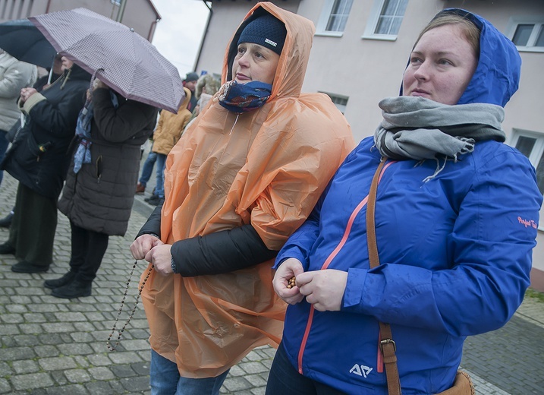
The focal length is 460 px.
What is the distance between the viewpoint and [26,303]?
11.8 ft

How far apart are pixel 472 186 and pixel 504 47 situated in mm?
470

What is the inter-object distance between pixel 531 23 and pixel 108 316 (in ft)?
33.1

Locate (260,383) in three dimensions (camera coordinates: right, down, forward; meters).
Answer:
(-0.08, 1.37, 3.38)

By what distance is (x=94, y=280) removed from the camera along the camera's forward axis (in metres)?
4.40

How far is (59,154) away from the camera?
405 cm

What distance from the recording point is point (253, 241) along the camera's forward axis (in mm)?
1857

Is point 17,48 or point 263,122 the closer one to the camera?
point 263,122

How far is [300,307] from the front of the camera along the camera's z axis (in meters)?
1.62

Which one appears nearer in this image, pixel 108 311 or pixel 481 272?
pixel 481 272

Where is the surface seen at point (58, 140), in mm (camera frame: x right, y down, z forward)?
(-1845, -489, 3982)

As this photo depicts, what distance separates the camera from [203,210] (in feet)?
6.51

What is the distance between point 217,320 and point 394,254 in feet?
2.97

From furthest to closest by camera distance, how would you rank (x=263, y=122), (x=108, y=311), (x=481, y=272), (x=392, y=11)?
1. (x=392, y=11)
2. (x=108, y=311)
3. (x=263, y=122)
4. (x=481, y=272)

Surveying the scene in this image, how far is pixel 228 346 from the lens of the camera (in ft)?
6.51

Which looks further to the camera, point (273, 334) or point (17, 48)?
point (17, 48)

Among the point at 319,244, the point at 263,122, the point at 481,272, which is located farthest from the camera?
the point at 263,122

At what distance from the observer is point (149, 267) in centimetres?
215

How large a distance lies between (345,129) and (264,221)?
0.56 meters

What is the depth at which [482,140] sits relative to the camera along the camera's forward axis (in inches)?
55.9

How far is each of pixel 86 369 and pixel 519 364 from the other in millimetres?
4668

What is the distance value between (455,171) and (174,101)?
2.57 m

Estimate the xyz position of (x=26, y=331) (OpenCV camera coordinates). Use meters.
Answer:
(-1.71, 0.93, 3.21)
